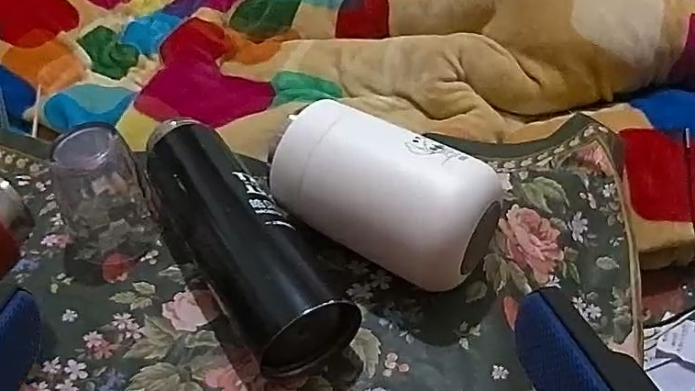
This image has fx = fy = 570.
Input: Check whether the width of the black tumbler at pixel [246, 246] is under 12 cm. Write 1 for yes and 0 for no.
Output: 1
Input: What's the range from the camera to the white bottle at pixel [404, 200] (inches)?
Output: around 12.1 in
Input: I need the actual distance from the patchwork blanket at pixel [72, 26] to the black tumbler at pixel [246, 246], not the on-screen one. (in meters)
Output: around 0.663 m
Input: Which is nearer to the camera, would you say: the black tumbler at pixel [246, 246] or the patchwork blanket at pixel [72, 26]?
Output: the black tumbler
